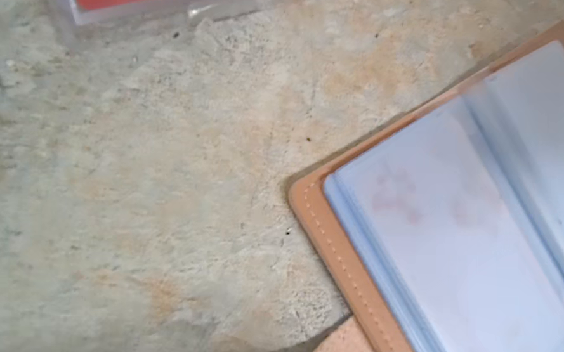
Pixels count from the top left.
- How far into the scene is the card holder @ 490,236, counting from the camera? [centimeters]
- Around 13.3 cm
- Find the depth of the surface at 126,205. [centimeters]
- Around 11.2 cm
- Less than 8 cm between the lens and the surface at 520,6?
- Nope
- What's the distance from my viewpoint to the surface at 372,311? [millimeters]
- Around 118 mm
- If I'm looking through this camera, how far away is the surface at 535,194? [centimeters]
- Around 14.0 cm
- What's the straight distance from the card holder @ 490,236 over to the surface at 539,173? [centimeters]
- Around 3.3 cm
